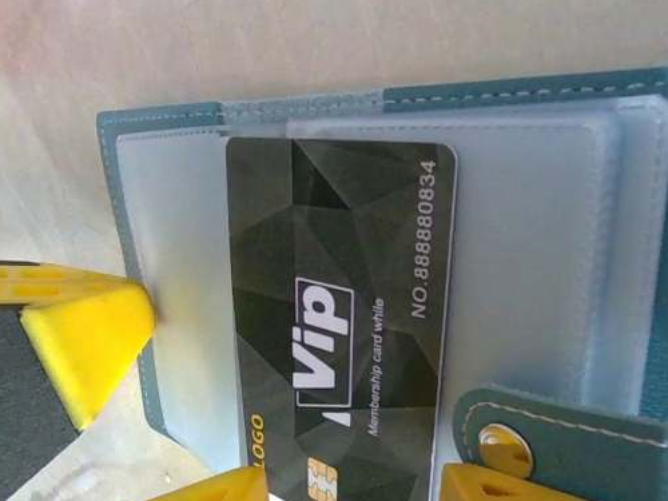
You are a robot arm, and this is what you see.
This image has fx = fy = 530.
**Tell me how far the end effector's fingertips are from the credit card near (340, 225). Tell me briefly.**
The separation between the fingertips and the credit card near (340, 225) measures 4.9cm.

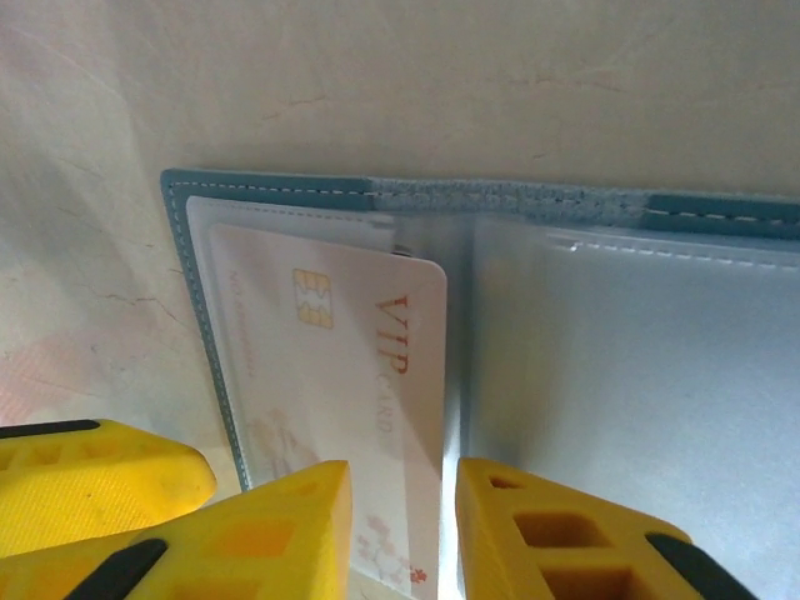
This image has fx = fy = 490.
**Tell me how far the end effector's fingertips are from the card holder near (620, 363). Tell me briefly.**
The separation between the fingertips and the card holder near (620, 363) measures 4.5cm.

